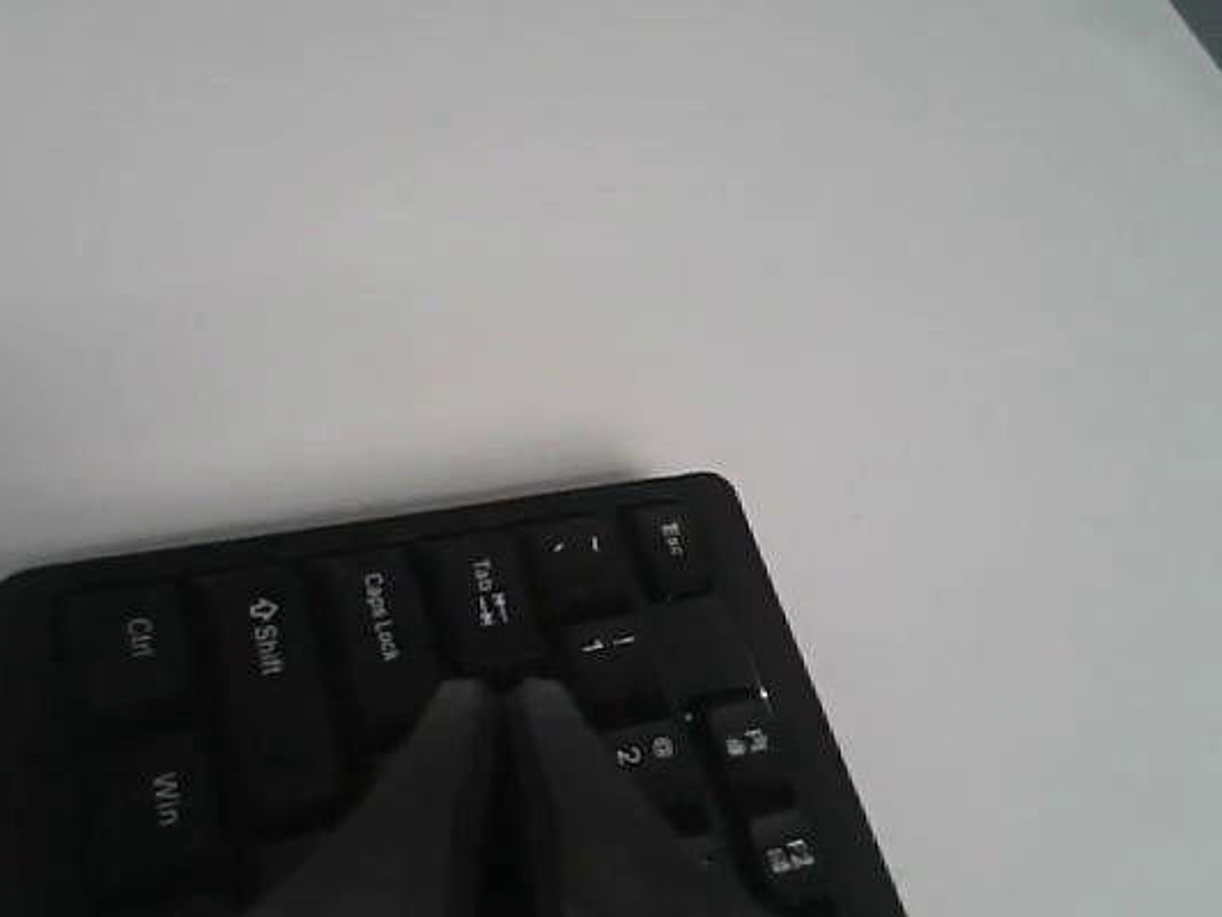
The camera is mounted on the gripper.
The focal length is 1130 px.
What is the longest measurement of the key located at (281, 759)? Round it.
4 cm
Quick check: the key located at (281, 759) wider than 4 cm? Return a boolean.
false
